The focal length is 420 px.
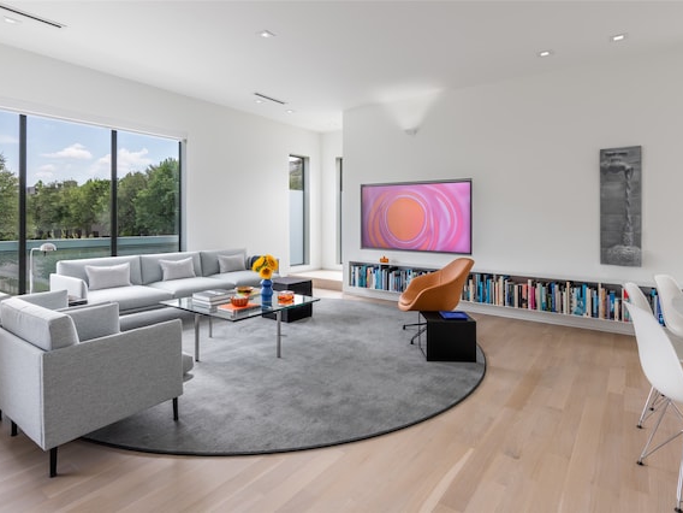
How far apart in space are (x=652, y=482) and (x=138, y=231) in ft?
19.5

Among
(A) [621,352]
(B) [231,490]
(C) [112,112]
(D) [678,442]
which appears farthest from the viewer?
(C) [112,112]

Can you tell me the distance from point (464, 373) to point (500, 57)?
11.2 ft

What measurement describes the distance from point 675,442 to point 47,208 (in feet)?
20.4

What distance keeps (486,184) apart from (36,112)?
5424 millimetres

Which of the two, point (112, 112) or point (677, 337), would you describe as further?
point (112, 112)

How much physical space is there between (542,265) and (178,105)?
544 cm

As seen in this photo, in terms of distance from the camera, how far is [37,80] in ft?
15.4

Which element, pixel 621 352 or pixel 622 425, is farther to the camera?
pixel 621 352

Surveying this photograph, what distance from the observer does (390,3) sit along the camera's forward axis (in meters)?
3.44

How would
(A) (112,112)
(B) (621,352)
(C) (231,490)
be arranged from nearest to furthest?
(C) (231,490)
(B) (621,352)
(A) (112,112)

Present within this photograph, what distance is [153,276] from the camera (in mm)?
5435

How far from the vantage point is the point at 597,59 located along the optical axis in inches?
179

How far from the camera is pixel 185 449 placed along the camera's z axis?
2.28 metres

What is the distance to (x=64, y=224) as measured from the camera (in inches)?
202

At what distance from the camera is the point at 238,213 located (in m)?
7.00

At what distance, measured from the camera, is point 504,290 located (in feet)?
17.1

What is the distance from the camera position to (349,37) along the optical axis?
161 inches

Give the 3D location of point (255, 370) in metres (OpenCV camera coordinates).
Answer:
(-0.71, 0.94, 3.46)

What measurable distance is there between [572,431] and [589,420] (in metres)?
0.22

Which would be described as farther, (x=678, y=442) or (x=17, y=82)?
(x=17, y=82)

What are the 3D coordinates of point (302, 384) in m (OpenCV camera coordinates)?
(-0.30, 0.98, 3.17)

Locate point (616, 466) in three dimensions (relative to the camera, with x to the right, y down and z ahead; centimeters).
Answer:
(142, 108, 211)
